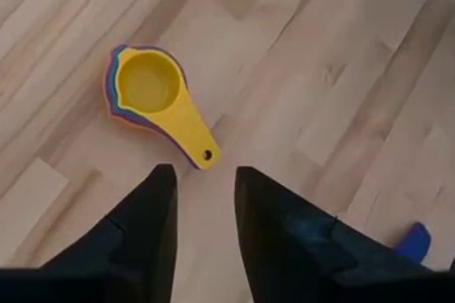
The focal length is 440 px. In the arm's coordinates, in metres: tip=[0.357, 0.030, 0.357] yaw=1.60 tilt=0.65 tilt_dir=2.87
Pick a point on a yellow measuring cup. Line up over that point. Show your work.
Yellow measuring cup: at (148, 95)
Spot straight below the gripper: (108, 224)
Error right in the image ≈ 0.031 m
Error up in the image ≈ 0.124 m
Image right, in the arm's axes = (cos(yaw), sin(yaw)) = (cos(1.60), sin(1.60)) = (-0.029, 1.000)
Image up, in the arm's axes = (-sin(yaw), cos(yaw)) = (-1.000, -0.029)
Move = error right × image right + error up × image up = 0.031 × (-0.029, 1.000) + 0.124 × (-1.000, -0.029) = (-0.125, 0.027) m
New position = tip + move = (0.357, 0.030) + (-0.125, 0.027) = (0.232, 0.057) m
Length of the move = √((-0.125)² + 0.027²) = 0.128 m
Already lined up (within 0.02 m)? 0.128 ≥ 0.02, so no
